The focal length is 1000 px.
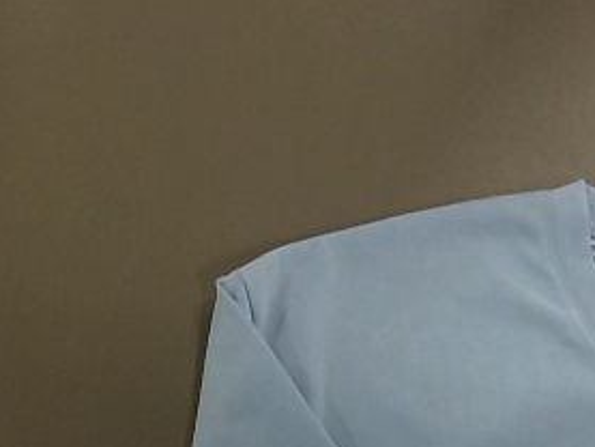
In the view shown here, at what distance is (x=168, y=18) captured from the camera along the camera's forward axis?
1.497ft

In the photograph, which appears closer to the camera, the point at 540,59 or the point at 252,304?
the point at 252,304

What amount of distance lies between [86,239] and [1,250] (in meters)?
0.034

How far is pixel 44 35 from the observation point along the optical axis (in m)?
0.444

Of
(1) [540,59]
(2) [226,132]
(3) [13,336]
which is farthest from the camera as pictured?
(1) [540,59]

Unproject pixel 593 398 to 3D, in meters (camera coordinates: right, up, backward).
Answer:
(0.122, -0.072, -0.408)

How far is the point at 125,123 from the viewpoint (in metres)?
0.432

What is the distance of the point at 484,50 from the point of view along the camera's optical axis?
0.471 meters

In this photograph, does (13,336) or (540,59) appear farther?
(540,59)

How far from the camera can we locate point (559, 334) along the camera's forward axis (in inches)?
16.43

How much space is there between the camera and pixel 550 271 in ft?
1.406

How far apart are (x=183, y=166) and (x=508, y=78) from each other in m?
0.156

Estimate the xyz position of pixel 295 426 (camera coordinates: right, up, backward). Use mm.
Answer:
(-1, -80, -388)

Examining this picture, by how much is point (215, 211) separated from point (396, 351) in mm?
95

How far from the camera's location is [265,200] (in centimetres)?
42.7

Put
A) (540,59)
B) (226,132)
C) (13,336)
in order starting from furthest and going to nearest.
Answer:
(540,59) → (226,132) → (13,336)

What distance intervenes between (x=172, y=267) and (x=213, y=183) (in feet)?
0.137

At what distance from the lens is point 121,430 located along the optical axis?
380 mm

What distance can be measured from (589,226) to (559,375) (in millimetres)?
71

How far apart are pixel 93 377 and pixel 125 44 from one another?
0.152 m

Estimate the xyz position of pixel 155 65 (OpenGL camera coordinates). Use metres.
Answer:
(-0.062, 0.069, -0.446)

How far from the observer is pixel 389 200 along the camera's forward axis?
43.4 centimetres
